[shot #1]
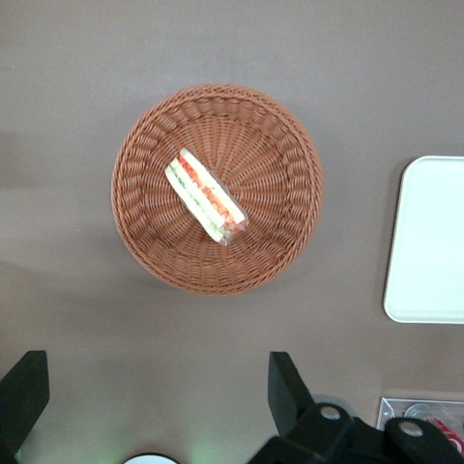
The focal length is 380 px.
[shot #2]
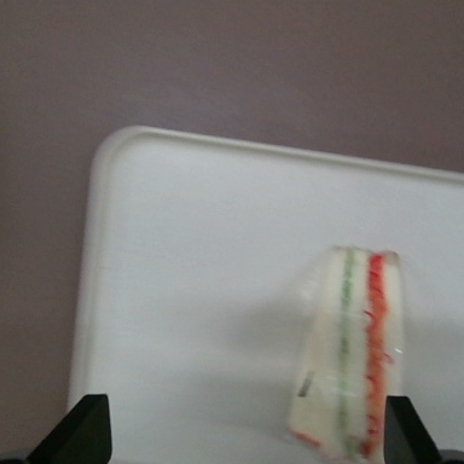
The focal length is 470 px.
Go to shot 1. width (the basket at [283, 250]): 291 millimeters
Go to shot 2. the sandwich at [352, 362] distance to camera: 346 millimeters
